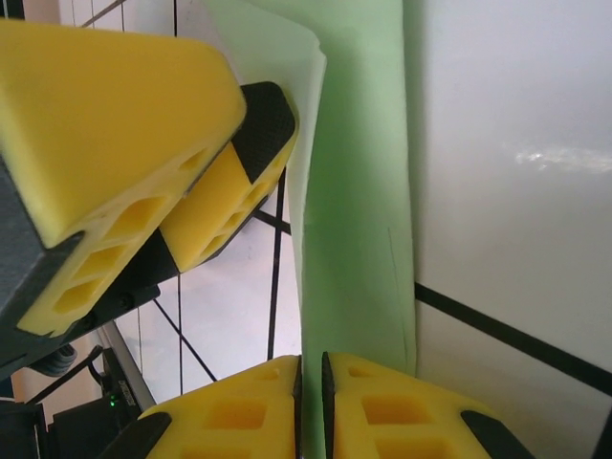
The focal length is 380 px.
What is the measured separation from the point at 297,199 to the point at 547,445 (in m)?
0.083

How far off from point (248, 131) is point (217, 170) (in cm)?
1.5

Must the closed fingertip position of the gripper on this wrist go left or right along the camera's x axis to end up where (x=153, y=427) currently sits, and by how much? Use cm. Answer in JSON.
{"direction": "left", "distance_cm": 2.6}

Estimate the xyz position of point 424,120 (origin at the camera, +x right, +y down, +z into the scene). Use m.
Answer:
(0.026, -0.025, 0.082)

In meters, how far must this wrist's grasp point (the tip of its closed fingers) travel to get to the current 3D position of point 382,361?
0.019

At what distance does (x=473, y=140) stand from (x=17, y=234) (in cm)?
8.0

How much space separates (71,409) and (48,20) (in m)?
0.483

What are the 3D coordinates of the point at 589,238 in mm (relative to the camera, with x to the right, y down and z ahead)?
(46, 1, 61)

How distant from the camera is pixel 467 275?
0.079m

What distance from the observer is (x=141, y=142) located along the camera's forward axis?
0.059 metres

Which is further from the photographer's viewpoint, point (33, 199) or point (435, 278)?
point (435, 278)

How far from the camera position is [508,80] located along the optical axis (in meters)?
0.068

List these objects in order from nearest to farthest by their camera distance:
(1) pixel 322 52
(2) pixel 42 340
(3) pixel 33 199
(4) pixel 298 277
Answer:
(3) pixel 33 199 < (2) pixel 42 340 < (1) pixel 322 52 < (4) pixel 298 277

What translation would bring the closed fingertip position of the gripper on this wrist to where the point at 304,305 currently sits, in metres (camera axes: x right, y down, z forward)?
(-0.002, -0.013, 0.017)

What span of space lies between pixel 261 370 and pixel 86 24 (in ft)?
1.310

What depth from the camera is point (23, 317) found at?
0.209 feet

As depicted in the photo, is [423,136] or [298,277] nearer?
[423,136]

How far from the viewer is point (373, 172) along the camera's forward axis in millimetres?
93

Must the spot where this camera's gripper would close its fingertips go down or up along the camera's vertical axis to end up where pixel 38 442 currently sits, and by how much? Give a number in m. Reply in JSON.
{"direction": "down", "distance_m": 0.156}

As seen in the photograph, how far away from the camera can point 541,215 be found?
66mm

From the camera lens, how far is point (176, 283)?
0.232m

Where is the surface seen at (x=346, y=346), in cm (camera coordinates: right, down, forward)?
(1.1, 3.1, 10.5)

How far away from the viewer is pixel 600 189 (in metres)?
0.059

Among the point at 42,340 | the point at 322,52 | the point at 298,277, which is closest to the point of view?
the point at 42,340

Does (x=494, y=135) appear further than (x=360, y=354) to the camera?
No

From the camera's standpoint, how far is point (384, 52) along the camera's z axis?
3.32 inches
